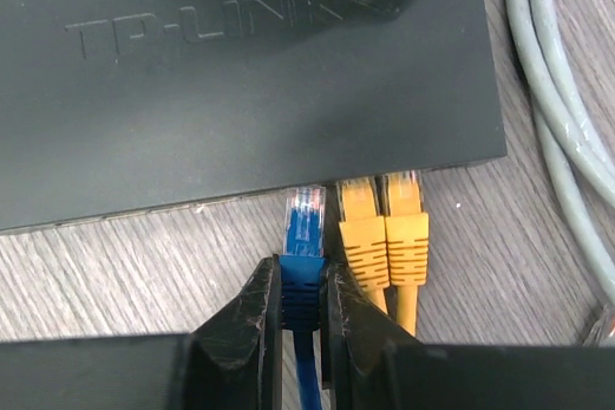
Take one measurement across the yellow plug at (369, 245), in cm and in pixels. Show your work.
Actual size ≈ 1.2 cm
Opposite edges: (345, 247), (385, 244)
Apparent size = √((385 - 345)² + (247 - 244)²) = 40 px
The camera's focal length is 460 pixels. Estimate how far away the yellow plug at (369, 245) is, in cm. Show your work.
Depth = focal length × actual size / apparent size = 460 × 1.2 / 40 = 13.8 cm
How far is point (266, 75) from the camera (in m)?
0.13
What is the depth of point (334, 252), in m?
0.15
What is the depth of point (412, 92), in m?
0.13
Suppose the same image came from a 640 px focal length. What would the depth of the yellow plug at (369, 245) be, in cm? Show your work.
Depth = focal length × actual size / apparent size = 640 × 1.2 / 40 = 19.2 cm
